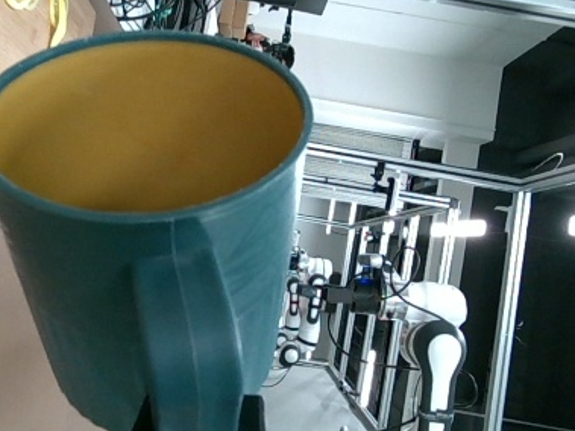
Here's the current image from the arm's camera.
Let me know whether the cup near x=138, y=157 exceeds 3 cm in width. Yep.
